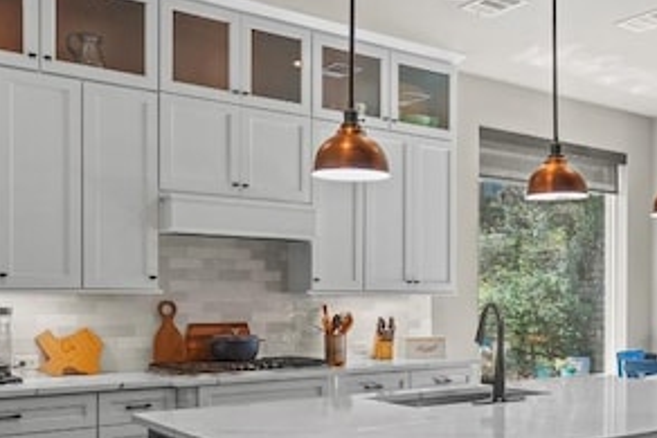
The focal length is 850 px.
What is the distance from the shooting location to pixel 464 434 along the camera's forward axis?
7.92 feet

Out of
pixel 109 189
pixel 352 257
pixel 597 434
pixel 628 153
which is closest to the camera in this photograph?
pixel 597 434

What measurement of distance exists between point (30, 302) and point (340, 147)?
2.38 metres

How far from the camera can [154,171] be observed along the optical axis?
4.62 metres

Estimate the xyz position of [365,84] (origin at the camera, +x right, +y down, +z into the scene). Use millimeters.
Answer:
(247, -833, 5435)

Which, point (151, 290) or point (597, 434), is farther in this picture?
point (151, 290)

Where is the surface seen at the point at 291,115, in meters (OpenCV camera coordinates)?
(-0.19, -0.58, 5.05)

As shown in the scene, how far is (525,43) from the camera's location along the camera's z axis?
5.44m

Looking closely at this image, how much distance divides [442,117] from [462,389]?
2.64 meters

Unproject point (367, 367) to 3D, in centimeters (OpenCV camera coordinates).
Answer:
(23, 88, 503)

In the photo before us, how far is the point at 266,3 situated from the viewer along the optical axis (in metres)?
4.96

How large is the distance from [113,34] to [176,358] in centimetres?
171

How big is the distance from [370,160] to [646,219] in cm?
524

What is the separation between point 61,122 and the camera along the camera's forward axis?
438 cm

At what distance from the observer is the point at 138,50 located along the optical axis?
4664 mm

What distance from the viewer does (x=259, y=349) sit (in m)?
5.15

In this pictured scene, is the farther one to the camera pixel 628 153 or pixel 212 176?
pixel 628 153

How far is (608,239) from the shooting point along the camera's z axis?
23.7 feet

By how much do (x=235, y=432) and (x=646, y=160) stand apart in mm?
5857

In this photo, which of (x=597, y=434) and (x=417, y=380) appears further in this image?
(x=417, y=380)

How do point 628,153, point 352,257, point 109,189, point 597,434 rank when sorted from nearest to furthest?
point 597,434 → point 109,189 → point 352,257 → point 628,153

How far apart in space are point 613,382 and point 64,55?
3055 millimetres

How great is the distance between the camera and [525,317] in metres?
6.60
